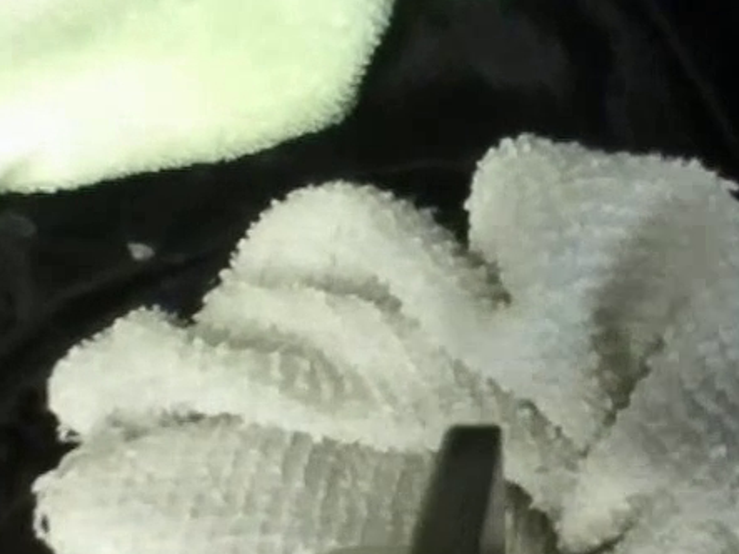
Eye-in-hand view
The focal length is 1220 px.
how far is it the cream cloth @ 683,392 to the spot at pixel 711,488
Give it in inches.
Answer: 0.6 inches
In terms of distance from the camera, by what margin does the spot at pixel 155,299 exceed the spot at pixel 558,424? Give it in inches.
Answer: 3.2 inches
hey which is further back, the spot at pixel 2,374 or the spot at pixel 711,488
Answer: The spot at pixel 2,374
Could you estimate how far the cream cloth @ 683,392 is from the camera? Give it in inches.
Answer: 7.4 inches
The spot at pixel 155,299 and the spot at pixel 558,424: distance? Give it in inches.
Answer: 4.4 inches
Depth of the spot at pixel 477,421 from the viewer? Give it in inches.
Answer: 8.0 inches
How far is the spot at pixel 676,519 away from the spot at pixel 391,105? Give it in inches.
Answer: 4.5 inches
